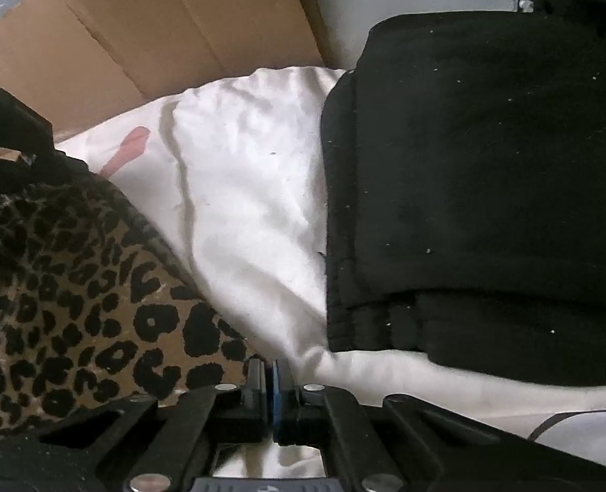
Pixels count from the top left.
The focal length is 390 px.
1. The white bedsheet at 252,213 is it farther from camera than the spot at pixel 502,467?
Yes
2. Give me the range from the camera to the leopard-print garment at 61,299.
The distance from the camera to the leopard-print garment at 61,299 is 24 cm.
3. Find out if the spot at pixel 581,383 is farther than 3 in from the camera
Yes
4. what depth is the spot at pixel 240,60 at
The camera sees the spot at pixel 240,60 at a depth of 38 cm.
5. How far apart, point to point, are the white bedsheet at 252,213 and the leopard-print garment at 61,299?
The real-world distance between the white bedsheet at 252,213 and the leopard-print garment at 61,299 is approximately 15 cm.
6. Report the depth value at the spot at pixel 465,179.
Along the camera's viewing axis, the spot at pixel 465,179 is 19 cm out.
